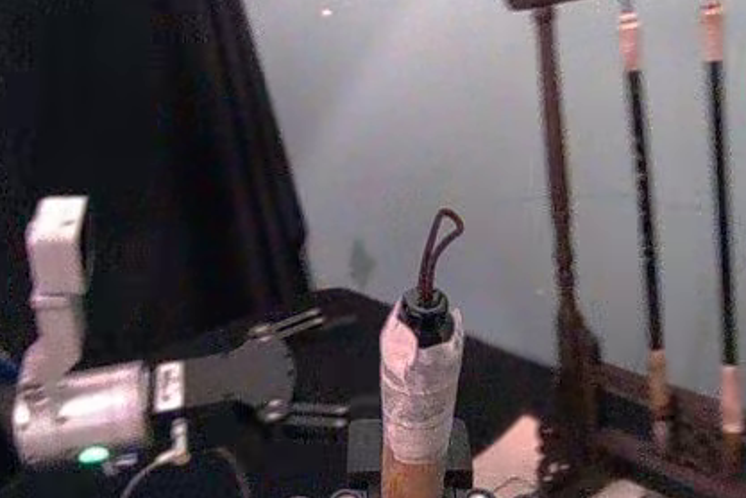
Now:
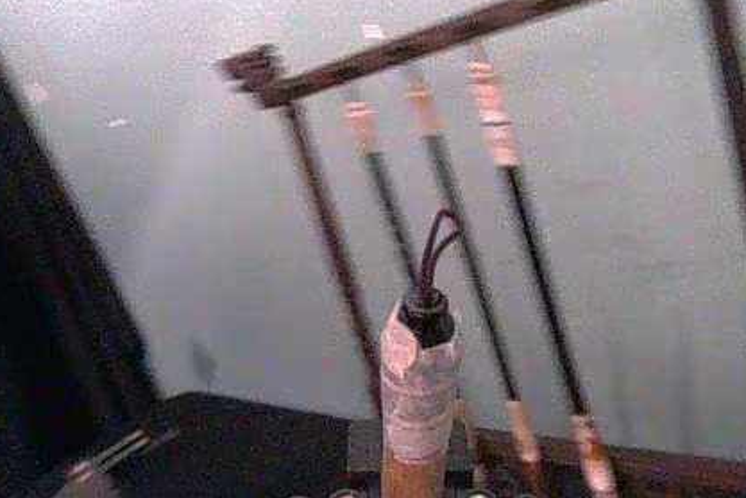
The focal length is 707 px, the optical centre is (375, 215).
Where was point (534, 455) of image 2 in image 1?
[737, 428]
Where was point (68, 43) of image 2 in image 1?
out of view
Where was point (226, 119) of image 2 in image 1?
[442, 22]
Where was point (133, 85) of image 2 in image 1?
out of view
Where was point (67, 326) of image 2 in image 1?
[240, 203]
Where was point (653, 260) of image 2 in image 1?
out of view
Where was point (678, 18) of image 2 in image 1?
out of view
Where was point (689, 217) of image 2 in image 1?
out of view
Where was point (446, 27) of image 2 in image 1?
out of view
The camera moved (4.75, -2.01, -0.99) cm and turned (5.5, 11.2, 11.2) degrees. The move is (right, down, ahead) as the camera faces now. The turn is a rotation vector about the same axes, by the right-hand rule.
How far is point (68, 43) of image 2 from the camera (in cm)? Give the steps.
Match in image 1: out of view, so can't triangulate
Depth ≈ 84.3 cm
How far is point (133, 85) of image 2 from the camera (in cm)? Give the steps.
Match in image 1: out of view, so can't triangulate
Depth ≈ 78.1 cm
